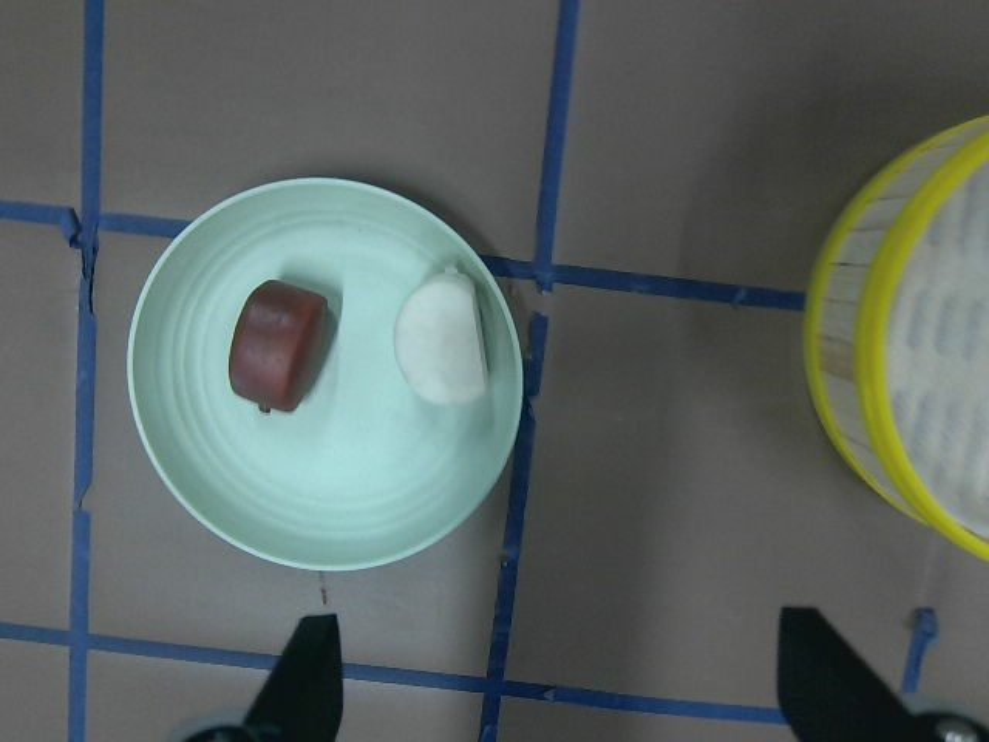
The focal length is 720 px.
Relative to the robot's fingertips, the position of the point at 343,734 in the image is lower.
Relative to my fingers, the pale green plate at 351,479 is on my left.
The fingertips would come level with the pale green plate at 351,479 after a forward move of 233 mm.
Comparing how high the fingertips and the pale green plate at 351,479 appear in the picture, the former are lower.
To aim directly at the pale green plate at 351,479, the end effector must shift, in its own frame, down.
